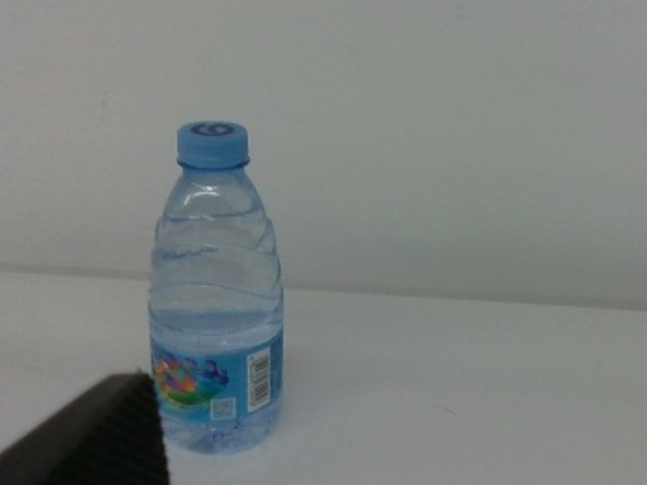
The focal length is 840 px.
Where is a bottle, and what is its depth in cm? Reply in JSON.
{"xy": [213, 271], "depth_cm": 41.7}
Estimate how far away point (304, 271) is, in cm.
68.3
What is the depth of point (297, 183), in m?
0.657
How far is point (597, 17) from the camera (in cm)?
60.8
